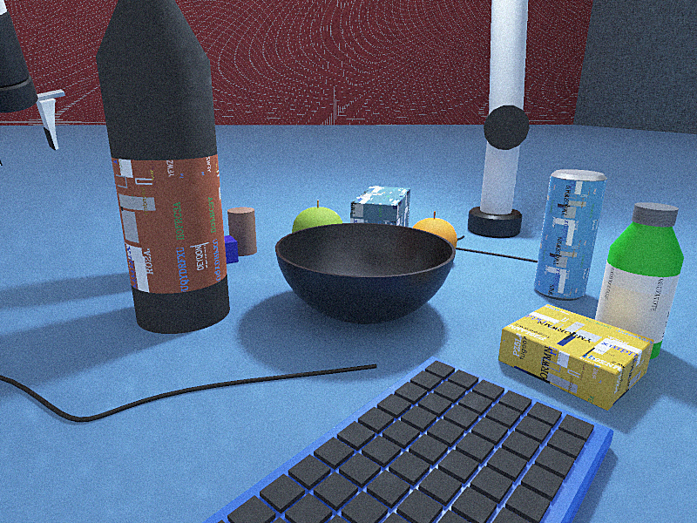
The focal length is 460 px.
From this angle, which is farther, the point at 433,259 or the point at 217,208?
the point at 433,259

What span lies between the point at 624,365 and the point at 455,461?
0.15m

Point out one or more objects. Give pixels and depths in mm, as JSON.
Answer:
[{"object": "bottle", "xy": [642, 274], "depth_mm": 366}, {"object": "bowl", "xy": [366, 259], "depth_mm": 537}, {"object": "box", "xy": [576, 354], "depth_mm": 336}]

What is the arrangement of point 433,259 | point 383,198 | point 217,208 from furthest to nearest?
point 383,198, point 433,259, point 217,208

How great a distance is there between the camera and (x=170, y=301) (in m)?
0.41

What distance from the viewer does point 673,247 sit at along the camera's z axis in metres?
0.36

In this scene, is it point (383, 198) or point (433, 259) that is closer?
point (433, 259)

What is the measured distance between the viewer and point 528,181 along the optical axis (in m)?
1.24

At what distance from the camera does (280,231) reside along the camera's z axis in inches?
29.59

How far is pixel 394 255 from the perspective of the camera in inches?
20.85

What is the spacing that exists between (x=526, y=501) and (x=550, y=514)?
1.2 cm

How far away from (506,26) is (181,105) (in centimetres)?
49.2

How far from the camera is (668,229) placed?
0.36 meters

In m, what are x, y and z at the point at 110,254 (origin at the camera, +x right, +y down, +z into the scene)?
(-0.326, -0.010, 0.634)

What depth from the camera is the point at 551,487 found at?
0.776 ft

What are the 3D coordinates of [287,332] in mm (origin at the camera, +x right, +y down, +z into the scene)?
(-56, 65, 427)

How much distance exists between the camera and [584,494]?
246 millimetres

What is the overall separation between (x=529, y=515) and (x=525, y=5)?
654mm
